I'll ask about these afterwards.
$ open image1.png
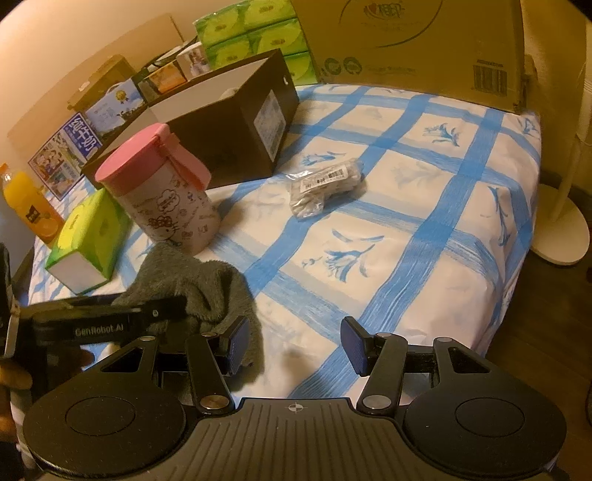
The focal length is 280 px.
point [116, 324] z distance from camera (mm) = 162
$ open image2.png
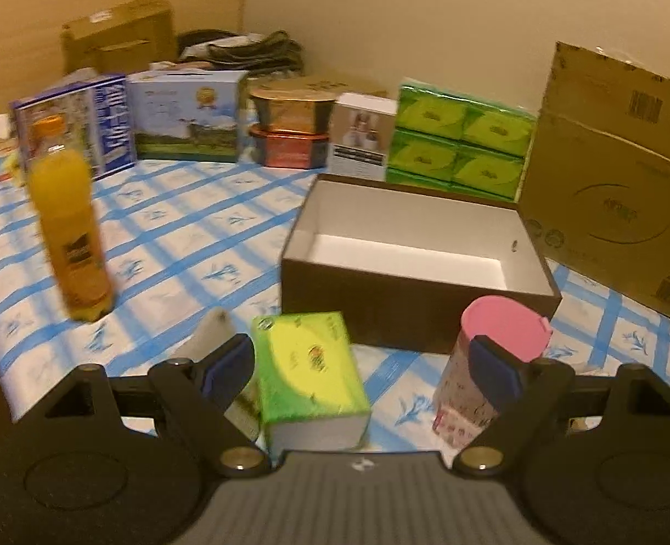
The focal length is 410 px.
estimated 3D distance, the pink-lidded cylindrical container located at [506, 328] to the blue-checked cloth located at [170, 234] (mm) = 563
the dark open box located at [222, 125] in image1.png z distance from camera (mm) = 284
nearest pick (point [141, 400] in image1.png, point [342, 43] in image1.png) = point [141, 400] in image1.png
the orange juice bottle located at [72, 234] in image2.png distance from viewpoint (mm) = 429
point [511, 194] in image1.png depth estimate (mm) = 215
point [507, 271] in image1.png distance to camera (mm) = 222
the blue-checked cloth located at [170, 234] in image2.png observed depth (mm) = 682
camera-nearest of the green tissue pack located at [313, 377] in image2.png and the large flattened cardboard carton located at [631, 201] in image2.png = green tissue pack
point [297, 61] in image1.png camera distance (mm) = 492
